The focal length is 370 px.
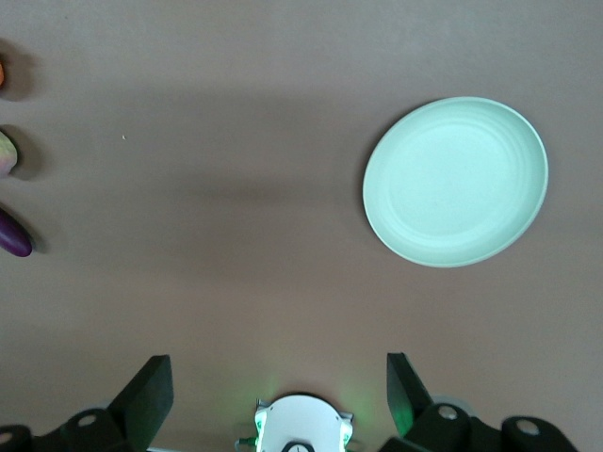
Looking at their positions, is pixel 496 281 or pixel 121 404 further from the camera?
pixel 496 281

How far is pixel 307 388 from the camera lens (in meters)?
0.670

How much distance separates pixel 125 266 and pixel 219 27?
398 millimetres

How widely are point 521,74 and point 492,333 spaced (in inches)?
15.06

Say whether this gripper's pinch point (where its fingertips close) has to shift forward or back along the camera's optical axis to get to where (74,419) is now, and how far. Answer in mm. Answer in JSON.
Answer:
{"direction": "back", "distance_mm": 62}

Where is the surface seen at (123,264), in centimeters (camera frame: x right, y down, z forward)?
(-29.8, 6.1, 60.0)

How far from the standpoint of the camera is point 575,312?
543mm

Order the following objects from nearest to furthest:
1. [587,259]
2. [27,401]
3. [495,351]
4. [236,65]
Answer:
1. [236,65]
2. [587,259]
3. [495,351]
4. [27,401]

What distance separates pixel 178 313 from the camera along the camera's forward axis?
629mm

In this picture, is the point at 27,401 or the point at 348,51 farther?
the point at 27,401

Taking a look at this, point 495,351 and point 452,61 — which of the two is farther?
point 495,351

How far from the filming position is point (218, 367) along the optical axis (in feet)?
2.210

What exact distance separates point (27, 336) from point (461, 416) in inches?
33.12

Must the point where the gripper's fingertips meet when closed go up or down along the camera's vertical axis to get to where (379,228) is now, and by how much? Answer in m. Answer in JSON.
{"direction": "up", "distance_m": 0.059}

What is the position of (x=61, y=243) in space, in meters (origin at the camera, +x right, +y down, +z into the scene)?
(-0.400, 0.026, 0.597)

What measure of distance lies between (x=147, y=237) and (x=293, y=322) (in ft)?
0.895

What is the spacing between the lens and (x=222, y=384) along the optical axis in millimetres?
691

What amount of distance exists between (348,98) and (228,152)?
0.575 feet

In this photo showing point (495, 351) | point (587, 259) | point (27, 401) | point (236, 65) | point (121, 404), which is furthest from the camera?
point (27, 401)

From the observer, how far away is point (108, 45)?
461mm

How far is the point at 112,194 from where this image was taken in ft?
1.802

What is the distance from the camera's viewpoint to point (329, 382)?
2.158 ft

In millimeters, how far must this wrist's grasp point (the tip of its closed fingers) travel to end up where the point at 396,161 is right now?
369

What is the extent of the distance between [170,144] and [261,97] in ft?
0.483

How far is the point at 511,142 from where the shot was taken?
452mm

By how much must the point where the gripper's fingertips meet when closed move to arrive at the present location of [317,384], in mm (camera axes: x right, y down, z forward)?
(37, 227, 500)

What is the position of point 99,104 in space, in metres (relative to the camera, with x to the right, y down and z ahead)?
(-0.280, -0.168, 0.494)
